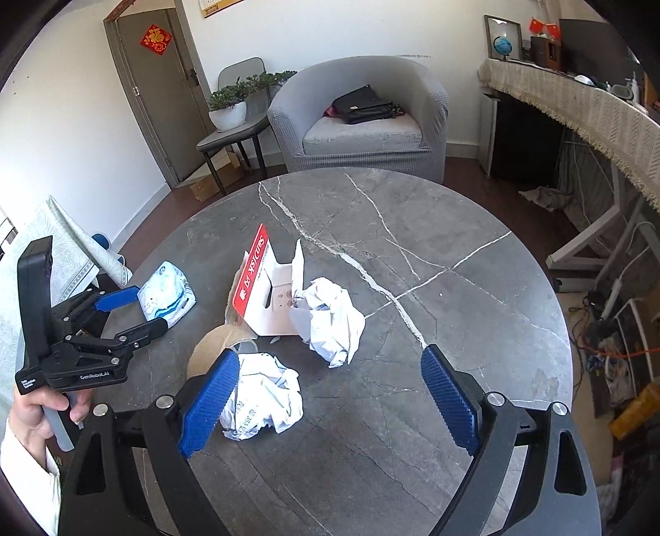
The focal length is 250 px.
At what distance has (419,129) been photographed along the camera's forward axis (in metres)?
0.815

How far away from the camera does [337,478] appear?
111 millimetres

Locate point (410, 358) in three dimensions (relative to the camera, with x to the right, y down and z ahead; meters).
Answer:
(0.052, 0.052, 0.151)

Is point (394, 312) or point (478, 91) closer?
point (394, 312)

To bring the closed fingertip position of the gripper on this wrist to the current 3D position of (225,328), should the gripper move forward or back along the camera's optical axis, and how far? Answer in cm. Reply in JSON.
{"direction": "forward", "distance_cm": 2.0}

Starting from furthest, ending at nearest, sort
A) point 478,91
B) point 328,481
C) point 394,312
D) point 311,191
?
point 478,91 > point 311,191 > point 394,312 > point 328,481

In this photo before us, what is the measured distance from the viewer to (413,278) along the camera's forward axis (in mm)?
192

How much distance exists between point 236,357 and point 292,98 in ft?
3.517

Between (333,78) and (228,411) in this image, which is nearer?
(228,411)

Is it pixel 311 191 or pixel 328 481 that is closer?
pixel 328 481

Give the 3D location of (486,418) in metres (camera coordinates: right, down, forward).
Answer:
(0.051, 0.046, 0.062)

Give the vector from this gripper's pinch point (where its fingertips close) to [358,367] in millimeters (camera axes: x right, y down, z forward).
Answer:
(18, 21, 26)

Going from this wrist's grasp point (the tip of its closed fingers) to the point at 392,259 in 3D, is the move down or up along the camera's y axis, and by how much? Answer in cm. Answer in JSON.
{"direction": "up", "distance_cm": 5.2}

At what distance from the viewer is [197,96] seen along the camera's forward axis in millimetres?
1898

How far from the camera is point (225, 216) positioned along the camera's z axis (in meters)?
0.314

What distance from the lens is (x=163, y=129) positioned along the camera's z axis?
1.684 metres

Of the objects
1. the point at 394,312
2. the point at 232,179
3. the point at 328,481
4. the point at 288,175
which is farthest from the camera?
the point at 232,179

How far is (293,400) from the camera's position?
13.1 centimetres

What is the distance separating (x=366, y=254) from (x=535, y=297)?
153 millimetres

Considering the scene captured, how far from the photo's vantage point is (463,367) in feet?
0.453

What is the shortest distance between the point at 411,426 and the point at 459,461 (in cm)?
3.9

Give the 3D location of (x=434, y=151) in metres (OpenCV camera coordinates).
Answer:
(0.410, -0.497, 0.841)

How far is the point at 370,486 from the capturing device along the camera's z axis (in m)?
0.104

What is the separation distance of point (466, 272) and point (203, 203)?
5.824 ft

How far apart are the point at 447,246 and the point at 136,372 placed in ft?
1.032

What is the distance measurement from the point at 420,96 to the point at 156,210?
212.0cm

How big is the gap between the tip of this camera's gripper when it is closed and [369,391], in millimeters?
43
